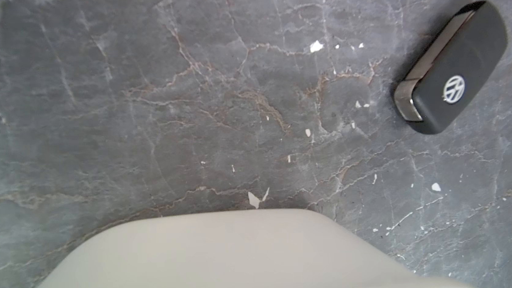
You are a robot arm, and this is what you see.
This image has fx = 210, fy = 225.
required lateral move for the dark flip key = right
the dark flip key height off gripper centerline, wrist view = 7.2 centimeters up
